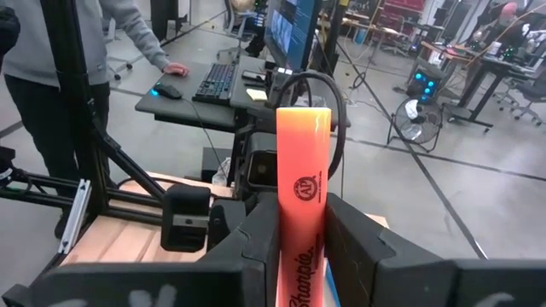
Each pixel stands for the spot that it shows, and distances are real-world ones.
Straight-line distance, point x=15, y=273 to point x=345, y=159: 2.55 metres.
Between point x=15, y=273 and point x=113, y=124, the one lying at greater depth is point x=113, y=124.
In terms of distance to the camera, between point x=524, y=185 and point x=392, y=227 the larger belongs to point x=524, y=185.
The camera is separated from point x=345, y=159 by 2.75 metres.
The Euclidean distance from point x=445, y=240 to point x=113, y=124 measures 2.88 metres.
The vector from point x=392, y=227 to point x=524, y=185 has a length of 2.18 metres.
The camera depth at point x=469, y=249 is 2.10 metres.
